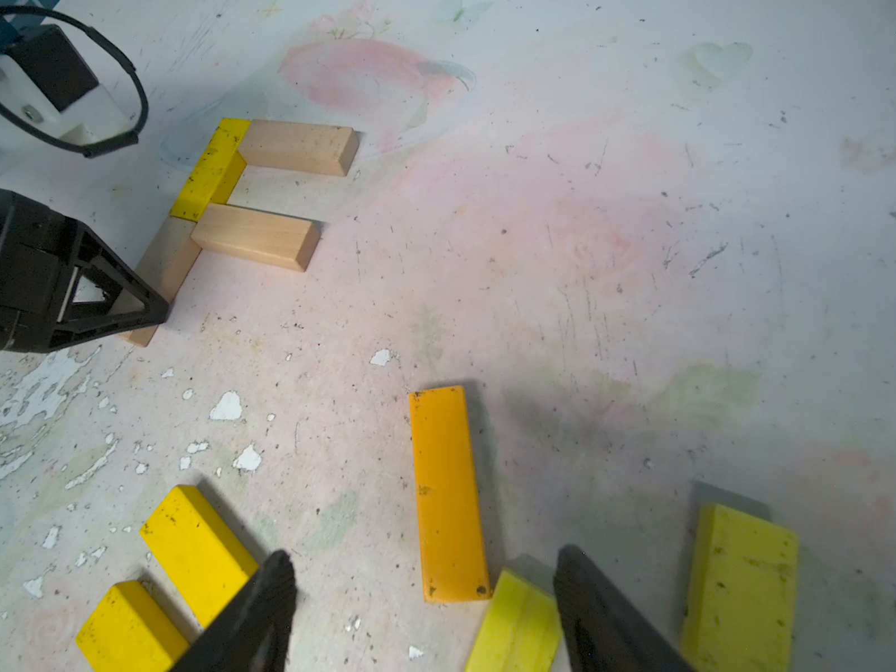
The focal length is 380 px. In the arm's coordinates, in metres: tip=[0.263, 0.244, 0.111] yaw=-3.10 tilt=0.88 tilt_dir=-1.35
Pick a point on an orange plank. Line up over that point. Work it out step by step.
Orange plank: pixel (448, 495)
Going straight down, the gripper lands at: (455, 543)
Offset right in the image ≈ -0.002 m
Offset up in the image ≈ 0.019 m
Image right, in the arm's axes = (cos(yaw), sin(yaw)) = (cos(-3.10), sin(-3.10)) = (-0.999, -0.042)
Image up, in the arm's axes = (-sin(yaw), cos(yaw)) = (0.042, -0.999)
Move = offset right × image right + offset up × image up = -0.002 × (-0.999, -0.042) + 0.019 × (0.042, -0.999) = (0.003, -0.019) m
Goal = tip + move = (0.263, 0.244) + (0.003, -0.019) = (0.266, 0.225) m
Length of the move = √(0.003² + (-0.019)²) = 0.019 m
Lined up already (within 0.02 m)? 0.019 < 0.02, so yes
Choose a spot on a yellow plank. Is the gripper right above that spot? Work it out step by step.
Yellow plank: pixel (212, 168)
Going straight down, the gripper lands at: (455, 543)
Offset right in the image ≈ -0.177 m
Offset up in the image ≈ 0.241 m
Image right, in the arm's axes = (cos(yaw), sin(yaw)) = (cos(-3.10), sin(-3.10)) = (-0.999, -0.042)
Image up, in the arm's axes = (-sin(yaw), cos(yaw)) = (0.042, -0.999)
Move = offset right × image right + offset up × image up = -0.177 × (-0.999, -0.042) + 0.241 × (0.042, -0.999) = (0.187, -0.233) m
Goal = tip + move = (0.263, 0.244) + (0.187, -0.233) = (0.450, 0.011) m
Length of the move = √(0.187² + (-0.233)²) = 0.299 m
Lined up (within 0.02 m)? 0.299 ≥ 0.02, so no
